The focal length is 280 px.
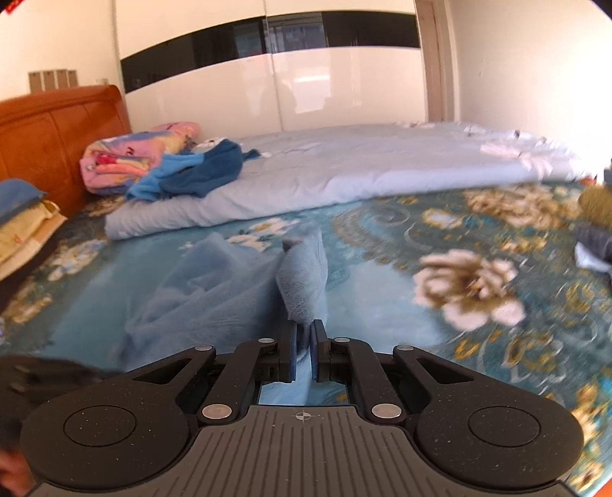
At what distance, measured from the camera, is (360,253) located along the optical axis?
1.370ft

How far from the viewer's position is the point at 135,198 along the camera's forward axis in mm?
661

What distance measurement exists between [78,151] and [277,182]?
1078 mm

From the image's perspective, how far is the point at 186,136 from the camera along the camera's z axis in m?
1.302

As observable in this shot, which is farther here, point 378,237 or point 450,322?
point 378,237

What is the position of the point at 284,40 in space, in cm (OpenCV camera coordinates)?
(-12.2, -143.3, 143.2)

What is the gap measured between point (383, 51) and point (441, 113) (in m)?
2.032

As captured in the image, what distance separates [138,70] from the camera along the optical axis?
1.417 meters

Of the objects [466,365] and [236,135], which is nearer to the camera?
[466,365]

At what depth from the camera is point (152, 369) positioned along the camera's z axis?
0.236 feet

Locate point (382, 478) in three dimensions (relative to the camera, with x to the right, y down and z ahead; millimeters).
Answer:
(14, 38, 39)

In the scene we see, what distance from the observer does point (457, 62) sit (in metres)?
2.429

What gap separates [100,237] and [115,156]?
548mm

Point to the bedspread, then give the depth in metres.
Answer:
(471, 291), 0.305 metres

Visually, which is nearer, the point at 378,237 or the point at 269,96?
the point at 378,237

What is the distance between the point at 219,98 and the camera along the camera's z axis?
62.98 inches

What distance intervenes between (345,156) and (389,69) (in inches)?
55.12

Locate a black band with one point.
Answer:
[248,39]

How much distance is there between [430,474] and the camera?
3.8 cm

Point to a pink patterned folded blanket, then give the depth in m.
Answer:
[129, 157], 0.990 m
